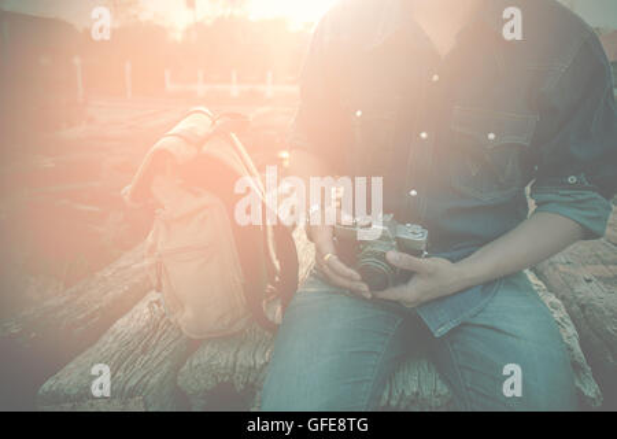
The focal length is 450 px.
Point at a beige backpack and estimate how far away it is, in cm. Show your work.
Location: (210, 232)
Opposite edges: (177, 125), (237, 328)
Span in the image = sqrt((237 - 177)^2 + (328 - 125)^2) = 212 px
Physical span ≈ 39.0 cm
Distance = focal length * physical span / span in the image = 450 * 39.0 / 212 = 82.8 cm
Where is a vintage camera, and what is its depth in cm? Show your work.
Location: (379, 246)
Opposite edges: (337, 244), (425, 251)
Span in the image = sqrt((425 - 337)^2 + (251 - 244)^2) = 88 px
Physical span ≈ 14.4 cm
Distance = focal length * physical span / span in the image = 450 * 14.4 / 88 = 73.6 cm
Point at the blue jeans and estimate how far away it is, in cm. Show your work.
Location: (385, 334)
Opposite edges: (273, 353), (566, 353)
Span in the image = 566 - 273 = 293 px
Physical span ≈ 45.8 cm
Distance = focal length * physical span / span in the image = 450 * 45.8 / 293 = 70.3 cm
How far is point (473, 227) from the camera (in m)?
0.807
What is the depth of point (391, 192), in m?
0.861
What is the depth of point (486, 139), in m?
0.775
